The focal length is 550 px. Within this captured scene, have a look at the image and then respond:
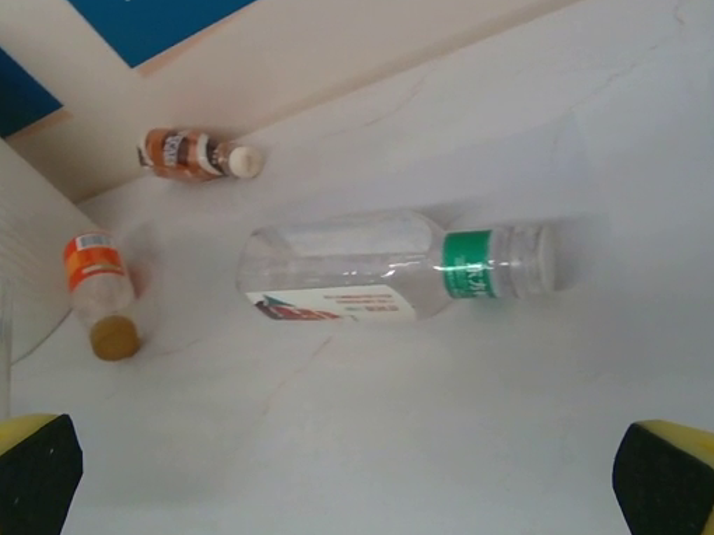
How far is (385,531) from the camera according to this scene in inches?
11.63

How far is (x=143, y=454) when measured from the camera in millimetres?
420

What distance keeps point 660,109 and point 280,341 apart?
0.309m

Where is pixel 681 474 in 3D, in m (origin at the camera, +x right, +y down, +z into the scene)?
(0.046, 0.030, 0.081)

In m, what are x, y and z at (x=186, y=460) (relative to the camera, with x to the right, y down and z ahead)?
(-0.122, 0.138, 0.394)

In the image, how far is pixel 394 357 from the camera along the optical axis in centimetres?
35.7

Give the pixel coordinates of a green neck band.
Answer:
(468, 265)

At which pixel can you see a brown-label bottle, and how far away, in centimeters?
(191, 154), 58.6 centimeters

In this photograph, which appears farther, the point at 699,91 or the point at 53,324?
the point at 53,324

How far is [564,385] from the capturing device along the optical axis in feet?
0.963

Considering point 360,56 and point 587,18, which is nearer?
point 587,18

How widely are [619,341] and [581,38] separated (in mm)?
276

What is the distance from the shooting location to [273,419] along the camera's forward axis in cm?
37.7

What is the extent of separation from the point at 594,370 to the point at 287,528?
195 mm

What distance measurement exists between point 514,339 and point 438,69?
0.307 metres

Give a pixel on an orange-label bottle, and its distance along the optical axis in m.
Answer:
(101, 290), 0.517 m

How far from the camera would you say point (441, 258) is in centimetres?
32.3

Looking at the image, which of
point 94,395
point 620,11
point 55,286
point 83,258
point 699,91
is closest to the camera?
point 699,91

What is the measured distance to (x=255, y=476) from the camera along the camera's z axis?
0.357 metres

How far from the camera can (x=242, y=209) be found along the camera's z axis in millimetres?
552
